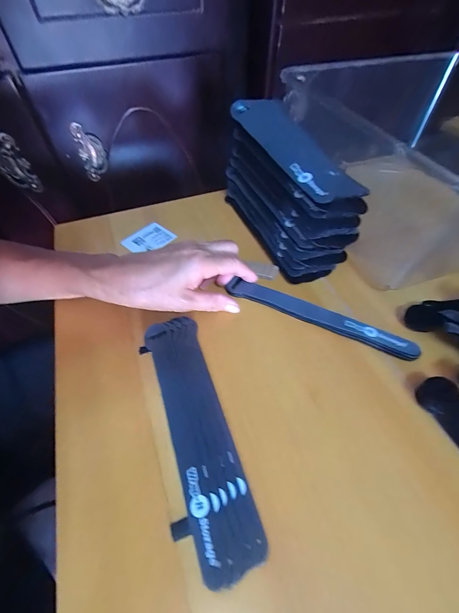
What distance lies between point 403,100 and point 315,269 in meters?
0.45

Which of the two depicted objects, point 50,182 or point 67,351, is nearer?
point 67,351

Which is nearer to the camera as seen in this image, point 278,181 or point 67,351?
point 67,351

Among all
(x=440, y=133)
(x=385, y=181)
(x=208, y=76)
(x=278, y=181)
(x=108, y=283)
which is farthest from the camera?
(x=440, y=133)

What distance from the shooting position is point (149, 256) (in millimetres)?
254

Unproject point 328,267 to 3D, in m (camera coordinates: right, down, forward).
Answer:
(0.113, -0.045, 0.320)

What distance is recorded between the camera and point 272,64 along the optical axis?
17.59 inches

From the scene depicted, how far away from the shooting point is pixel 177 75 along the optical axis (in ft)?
1.42

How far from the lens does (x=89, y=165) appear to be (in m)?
0.47

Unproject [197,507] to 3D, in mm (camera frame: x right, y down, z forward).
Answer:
(-22, 140, 195)

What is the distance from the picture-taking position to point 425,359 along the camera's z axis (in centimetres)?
27.9

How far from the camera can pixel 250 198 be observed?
1.210 ft

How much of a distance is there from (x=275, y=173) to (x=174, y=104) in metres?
0.30

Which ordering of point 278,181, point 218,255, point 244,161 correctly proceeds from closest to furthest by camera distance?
point 218,255 → point 278,181 → point 244,161

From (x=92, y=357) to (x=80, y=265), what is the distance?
0.09m

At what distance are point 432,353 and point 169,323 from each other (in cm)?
26.1

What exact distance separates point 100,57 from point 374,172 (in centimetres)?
44.5

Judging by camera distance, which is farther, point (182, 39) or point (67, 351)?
point (182, 39)

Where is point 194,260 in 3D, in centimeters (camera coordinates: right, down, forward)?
(-3.1, -4.1, 24.9)

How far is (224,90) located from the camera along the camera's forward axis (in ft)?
1.44

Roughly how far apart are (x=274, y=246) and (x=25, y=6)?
0.40 metres

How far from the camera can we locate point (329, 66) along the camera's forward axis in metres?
0.38

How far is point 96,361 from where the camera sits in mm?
270
